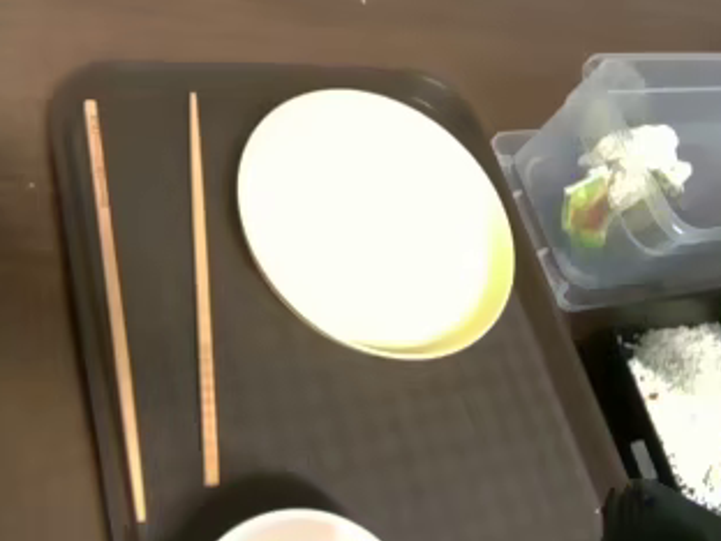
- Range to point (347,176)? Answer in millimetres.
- 491 millimetres.
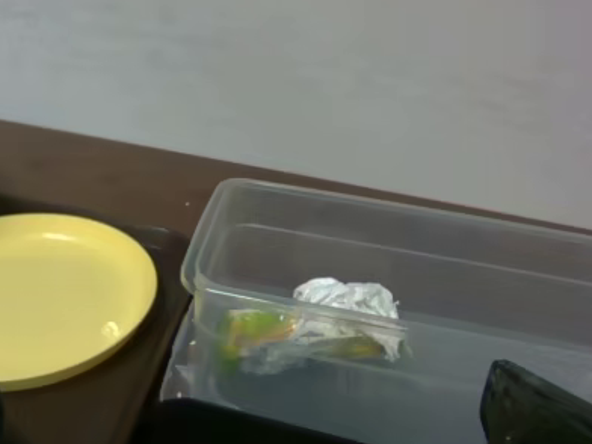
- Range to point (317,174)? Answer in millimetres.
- 626 millimetres.
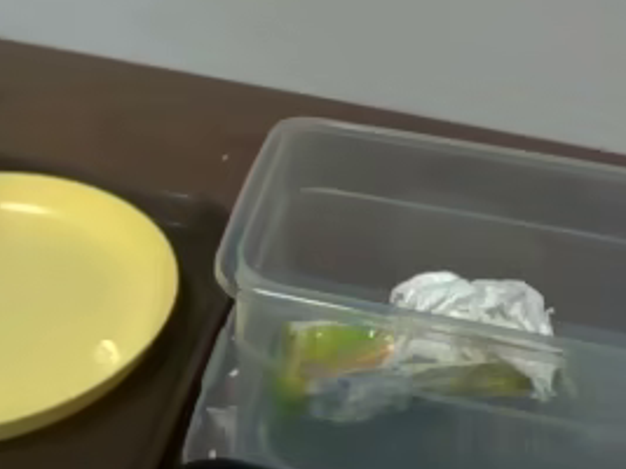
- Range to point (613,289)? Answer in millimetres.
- 362 millimetres.
